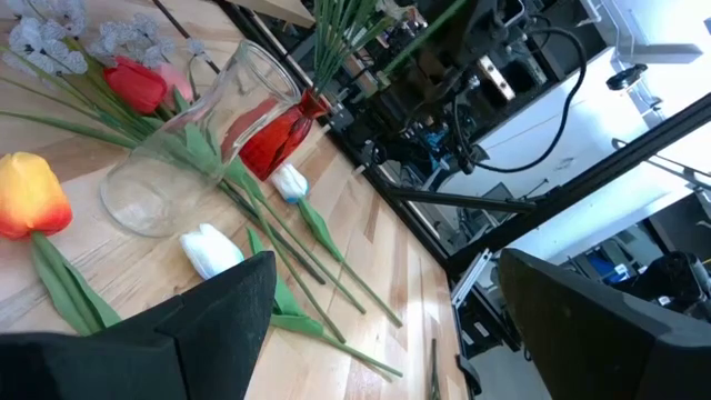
Q: How far is it, along the gripper's heading, from the fingertips to the orange tulip at (27, 195)? No need to be exact. Say it as you would aloud.
A: Seven centimetres
Q: Should you shift left or right to be lined up with the orange tulip at (27, 195)?
A: Left
